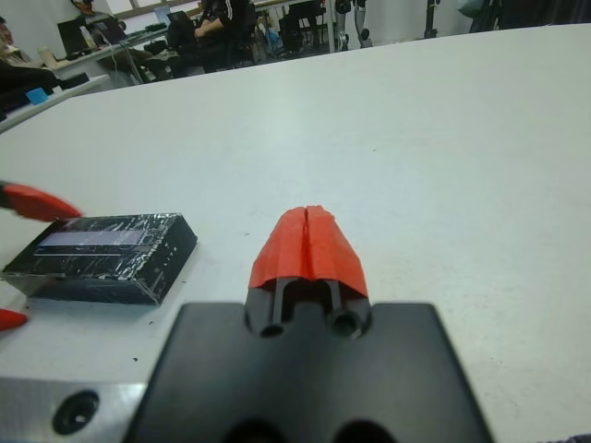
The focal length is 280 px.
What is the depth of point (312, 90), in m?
0.389
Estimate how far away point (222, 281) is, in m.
0.159
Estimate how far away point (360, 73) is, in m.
0.412
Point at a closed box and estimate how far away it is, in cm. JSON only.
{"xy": [104, 257], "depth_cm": 15.8}
